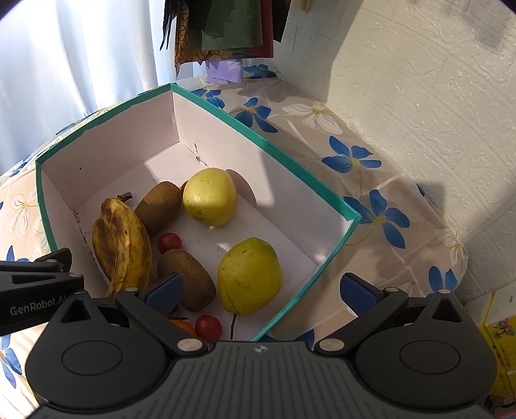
Q: In terms of depth, which comes first from the camera: the teal-rimmed white box or the yellow pear-like fruit at pixel [250, 277]? Return JSON.
A: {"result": "yellow pear-like fruit"}
Q: How wide must the gripper open to fit around the round yellow fruit at pixel [210, 197], in cm? Return JSON.
A: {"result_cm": 6.0}
Q: How much jaw opening does the yellow pear-like fruit at pixel [250, 277] require, in cm? Return JSON.
A: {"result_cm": 5.8}
Q: What's the z-distance of the round yellow fruit at pixel [210, 197] from the camera, in cm? Return JSON.
A: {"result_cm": 24.4}
